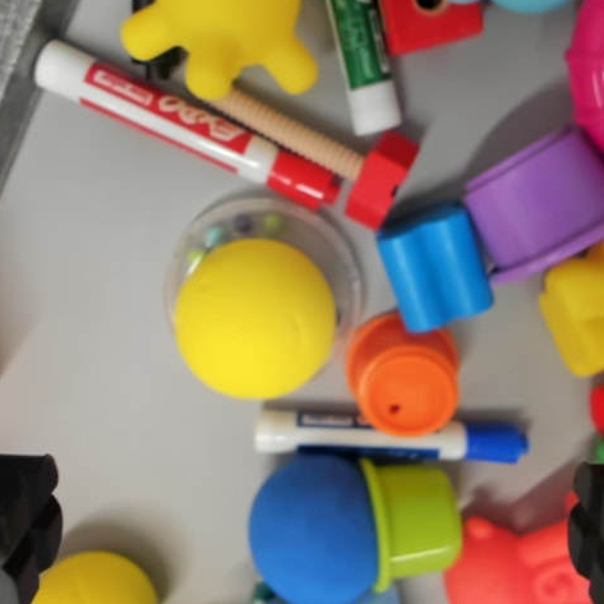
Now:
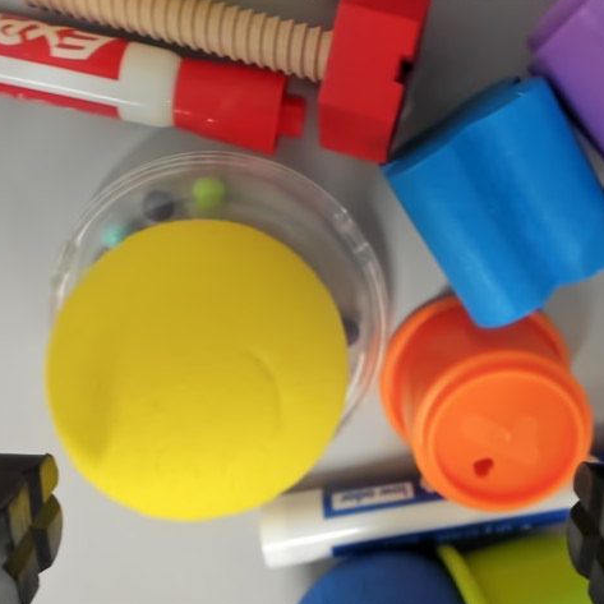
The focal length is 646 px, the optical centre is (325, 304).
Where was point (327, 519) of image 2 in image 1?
[298, 427]
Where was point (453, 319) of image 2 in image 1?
[395, 325]
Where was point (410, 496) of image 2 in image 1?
[349, 424]
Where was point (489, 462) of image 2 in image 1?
[398, 407]
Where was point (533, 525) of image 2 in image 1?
[417, 456]
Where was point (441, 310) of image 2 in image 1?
[389, 319]
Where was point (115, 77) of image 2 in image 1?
[242, 153]
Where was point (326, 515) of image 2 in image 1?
[297, 425]
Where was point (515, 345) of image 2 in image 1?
[426, 346]
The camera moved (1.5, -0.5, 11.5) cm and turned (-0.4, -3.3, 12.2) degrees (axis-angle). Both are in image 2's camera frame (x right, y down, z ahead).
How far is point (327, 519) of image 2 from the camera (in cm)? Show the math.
In image 1: (298, 427)
Lens distortion: small
Without the rotation = (298, 427) rotated by (0.4, 3.3, -12.2) degrees = (361, 421)
Disparity in y = 421 - 519 = -98 px
Pixels from centre = 421 - 304 = 117 px
Depth = (focal length · move down - pixels from centre · move ahead) / disparity = (646 · (-0.5) - 117 · 11.5) / (-98) = (-323 - 1345.5) / (-98) = -1668.5 / (-98) = 17.0 cm
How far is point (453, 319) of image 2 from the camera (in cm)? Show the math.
In image 1: (395, 325)
Lens distortion: small
Without the rotation = (395, 325) rotated by (0.4, 3.3, -12.2) degrees = (435, 301)
Disparity in x = 435 - 453 = -18 px
Pixels from centre = 435 - 325 = 110 px
Depth = (focal length · move right - pixels from centre · move ahead) / disparity = (646 · 1.5 - 110 · 11.5) / (-18) = (969 - 1265) / (-18) = -296 / (-18) = 16.4 cm
